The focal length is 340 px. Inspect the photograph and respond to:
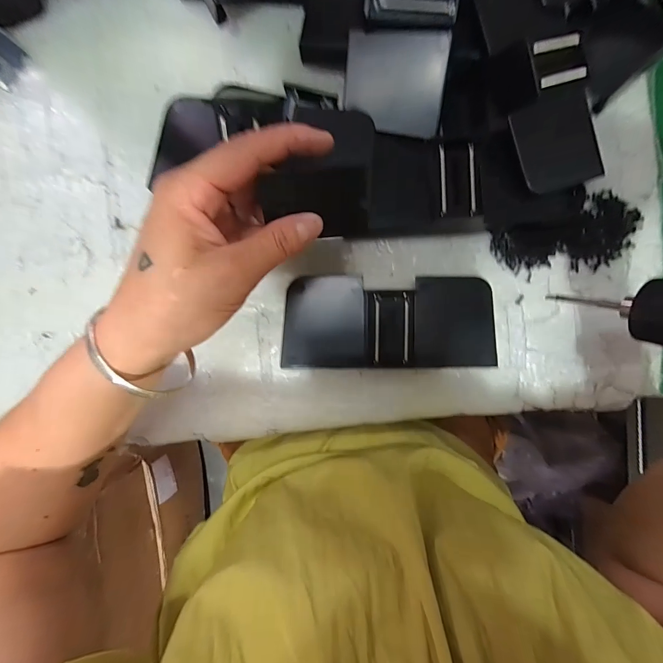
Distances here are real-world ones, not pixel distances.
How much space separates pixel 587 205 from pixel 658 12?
0.14 meters

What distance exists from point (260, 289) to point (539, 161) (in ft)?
0.75

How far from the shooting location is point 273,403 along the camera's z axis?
285 mm

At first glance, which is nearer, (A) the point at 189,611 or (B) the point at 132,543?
(A) the point at 189,611

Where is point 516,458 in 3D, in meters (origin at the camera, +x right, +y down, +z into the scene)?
(0.422, 0.289, 0.780)

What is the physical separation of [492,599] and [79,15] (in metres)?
0.48

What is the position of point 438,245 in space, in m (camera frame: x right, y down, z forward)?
(0.088, -0.071, 0.282)

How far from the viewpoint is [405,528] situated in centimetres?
19.1

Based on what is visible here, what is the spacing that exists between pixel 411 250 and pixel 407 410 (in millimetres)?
133

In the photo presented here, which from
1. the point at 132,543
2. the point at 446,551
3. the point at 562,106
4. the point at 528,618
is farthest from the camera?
the point at 132,543

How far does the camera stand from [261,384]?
0.930 feet

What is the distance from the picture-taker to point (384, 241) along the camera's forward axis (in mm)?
280

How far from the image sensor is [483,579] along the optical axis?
170 mm

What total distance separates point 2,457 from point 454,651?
0.789ft

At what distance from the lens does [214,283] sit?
0.15m

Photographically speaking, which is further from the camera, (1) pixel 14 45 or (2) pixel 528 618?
(1) pixel 14 45

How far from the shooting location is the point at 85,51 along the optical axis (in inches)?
10.63

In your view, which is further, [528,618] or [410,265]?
[410,265]

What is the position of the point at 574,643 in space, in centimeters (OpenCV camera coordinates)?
(10.1, 12.9, 14.1)

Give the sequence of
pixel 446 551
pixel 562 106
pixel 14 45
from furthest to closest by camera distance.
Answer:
pixel 14 45, pixel 562 106, pixel 446 551

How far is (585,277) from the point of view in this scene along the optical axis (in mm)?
283

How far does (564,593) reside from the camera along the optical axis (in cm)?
16.0

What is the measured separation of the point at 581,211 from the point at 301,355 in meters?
0.25
